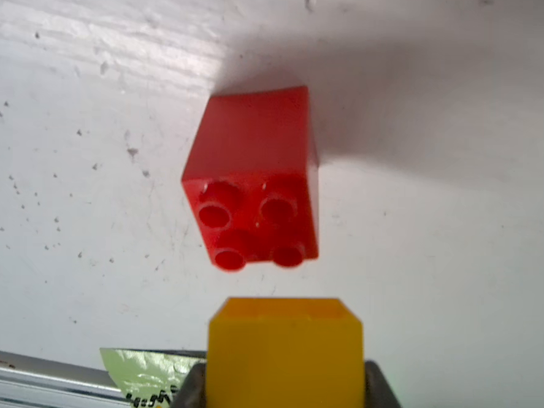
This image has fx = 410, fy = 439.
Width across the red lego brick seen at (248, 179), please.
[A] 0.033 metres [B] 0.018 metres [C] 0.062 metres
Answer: A
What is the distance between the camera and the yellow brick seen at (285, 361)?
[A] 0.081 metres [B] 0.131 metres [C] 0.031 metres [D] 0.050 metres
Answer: A
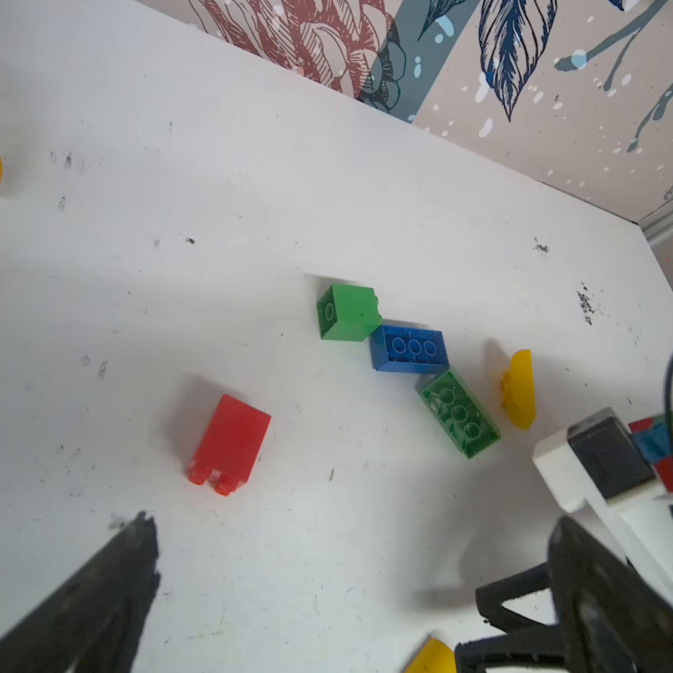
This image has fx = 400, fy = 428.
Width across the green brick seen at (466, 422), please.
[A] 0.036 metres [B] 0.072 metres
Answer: A
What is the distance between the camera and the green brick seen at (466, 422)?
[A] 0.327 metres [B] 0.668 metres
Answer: A
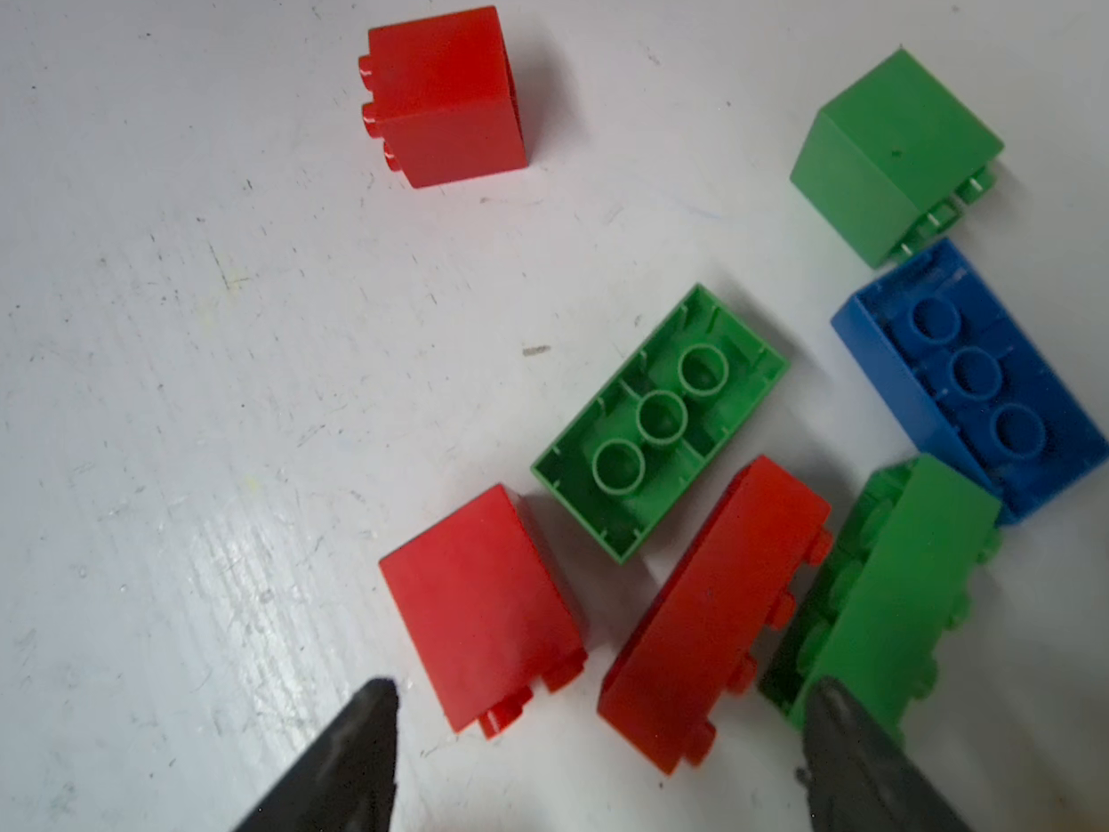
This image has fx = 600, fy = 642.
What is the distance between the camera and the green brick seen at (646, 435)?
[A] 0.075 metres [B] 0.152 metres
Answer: B
